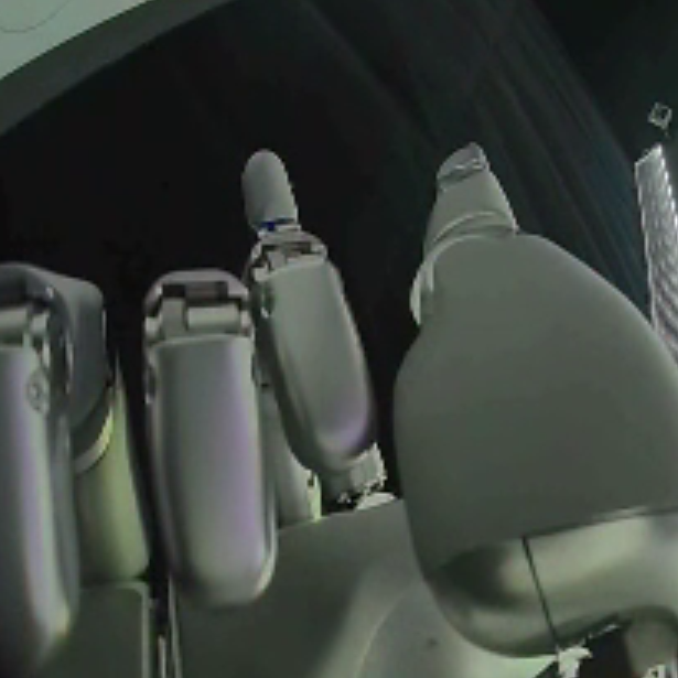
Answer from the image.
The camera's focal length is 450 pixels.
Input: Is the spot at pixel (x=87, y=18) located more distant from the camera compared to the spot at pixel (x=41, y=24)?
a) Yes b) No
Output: a
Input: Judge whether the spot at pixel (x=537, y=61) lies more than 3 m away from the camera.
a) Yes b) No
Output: b
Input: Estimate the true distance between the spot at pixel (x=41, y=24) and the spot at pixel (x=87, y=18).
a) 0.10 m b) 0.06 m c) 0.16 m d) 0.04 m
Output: d
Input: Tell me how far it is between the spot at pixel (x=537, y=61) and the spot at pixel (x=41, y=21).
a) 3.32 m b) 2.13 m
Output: b
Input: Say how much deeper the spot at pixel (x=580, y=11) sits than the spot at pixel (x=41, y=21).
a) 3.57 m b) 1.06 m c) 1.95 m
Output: c
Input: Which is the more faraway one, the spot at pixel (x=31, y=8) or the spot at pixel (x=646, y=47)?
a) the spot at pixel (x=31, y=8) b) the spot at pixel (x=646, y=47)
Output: b
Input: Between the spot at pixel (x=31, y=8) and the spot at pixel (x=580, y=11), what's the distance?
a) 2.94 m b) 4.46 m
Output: a
